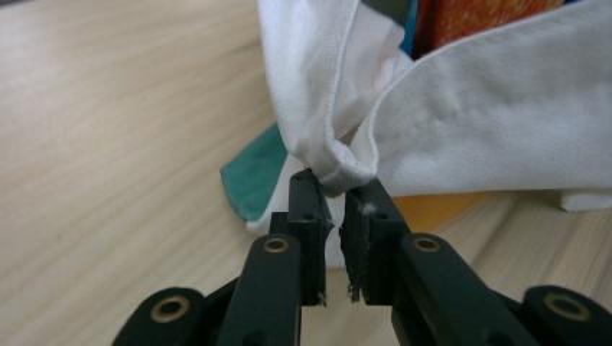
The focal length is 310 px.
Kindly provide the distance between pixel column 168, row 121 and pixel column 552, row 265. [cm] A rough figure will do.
23 centimeters
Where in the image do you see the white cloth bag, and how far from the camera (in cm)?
column 492, row 137, 12 centimeters
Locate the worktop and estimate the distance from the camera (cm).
column 116, row 121, 18 centimeters
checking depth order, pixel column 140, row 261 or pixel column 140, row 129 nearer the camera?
pixel column 140, row 261
